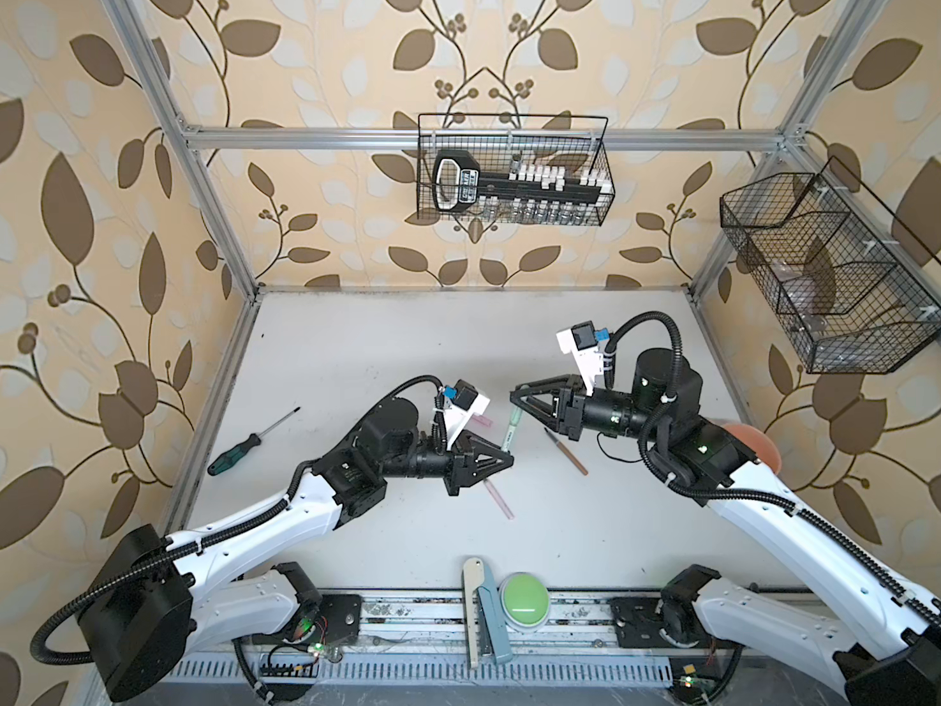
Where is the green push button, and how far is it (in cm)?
(525, 598), 75.0 cm
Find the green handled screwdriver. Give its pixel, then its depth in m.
(239, 452), 0.920 m
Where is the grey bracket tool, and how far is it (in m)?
(480, 590), 0.751 m
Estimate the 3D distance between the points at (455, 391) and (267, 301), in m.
0.77
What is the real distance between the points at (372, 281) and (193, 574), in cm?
89.7
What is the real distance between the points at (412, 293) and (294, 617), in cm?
77.8
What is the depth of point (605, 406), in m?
0.60
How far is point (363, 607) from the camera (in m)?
0.77
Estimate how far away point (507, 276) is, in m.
1.24
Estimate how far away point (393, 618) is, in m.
0.77
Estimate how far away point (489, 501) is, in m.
0.88
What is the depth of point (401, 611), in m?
0.77
